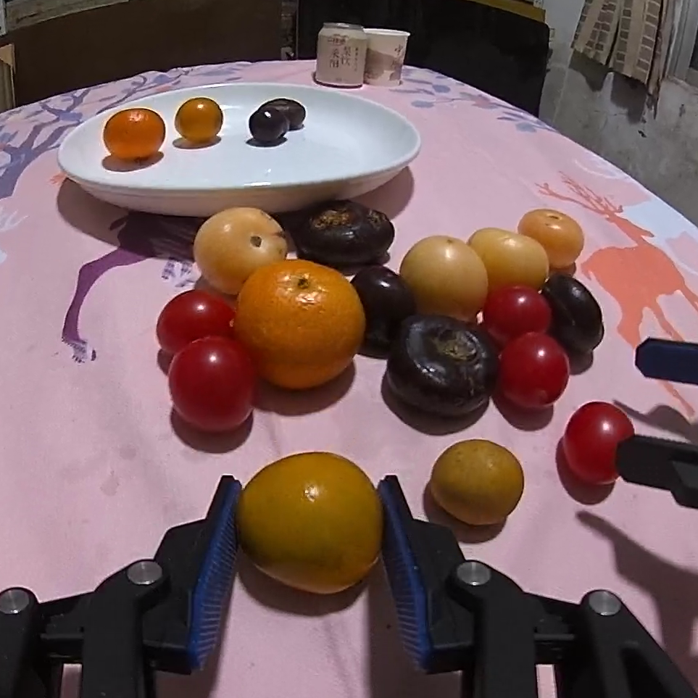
Q1. If the gripper were directly over the large orange near [299, 319] but should be over the dark fruit near [444, 364], which way should it shift to correct the error, right or left?
A1. right

Q2. If a bug swapped left and right in a detector, which object would it wrongly call the left one, the dark fruit near [444, 364] or the large orange near [299, 319]?
A2. the dark fruit

